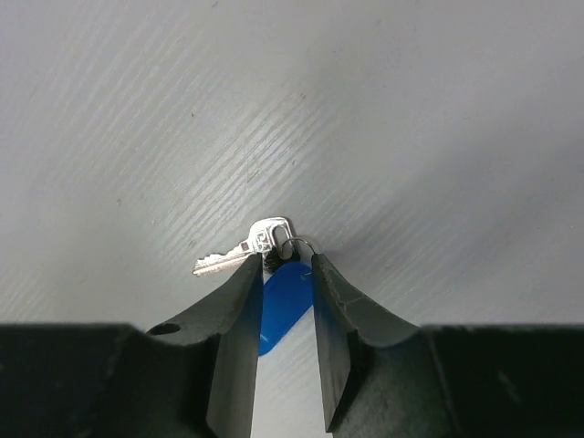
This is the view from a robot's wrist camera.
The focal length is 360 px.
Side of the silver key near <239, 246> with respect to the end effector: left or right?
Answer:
Left
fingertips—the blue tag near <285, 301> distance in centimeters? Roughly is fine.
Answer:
2 cm
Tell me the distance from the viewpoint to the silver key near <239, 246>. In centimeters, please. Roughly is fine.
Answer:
16 cm
